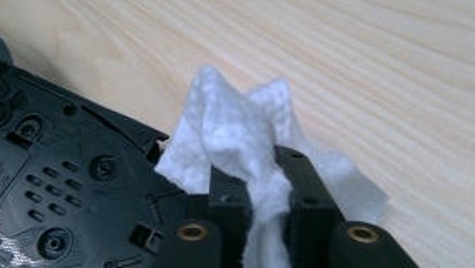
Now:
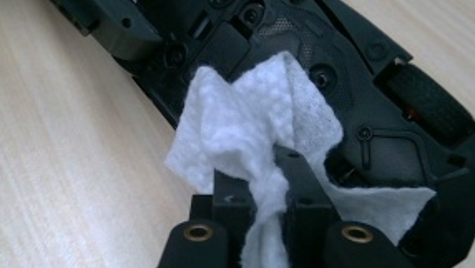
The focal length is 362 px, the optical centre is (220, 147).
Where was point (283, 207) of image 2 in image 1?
moved
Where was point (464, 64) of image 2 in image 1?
hidden
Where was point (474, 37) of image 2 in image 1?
[287, 69]
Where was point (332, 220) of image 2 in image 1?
on the gripper
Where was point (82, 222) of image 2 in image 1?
out of view
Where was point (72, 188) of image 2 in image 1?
out of view
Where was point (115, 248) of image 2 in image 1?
out of view
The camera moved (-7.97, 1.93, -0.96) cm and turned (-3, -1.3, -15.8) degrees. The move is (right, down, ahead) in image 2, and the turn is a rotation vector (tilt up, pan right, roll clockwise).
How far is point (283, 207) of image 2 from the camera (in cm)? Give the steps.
Same point in image 1: it moved, so can't triangulate
Depth ≈ 8.4 cm
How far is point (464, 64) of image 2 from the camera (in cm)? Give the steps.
Same point in image 1: hidden, so can't triangulate
Depth ≈ 16.8 cm
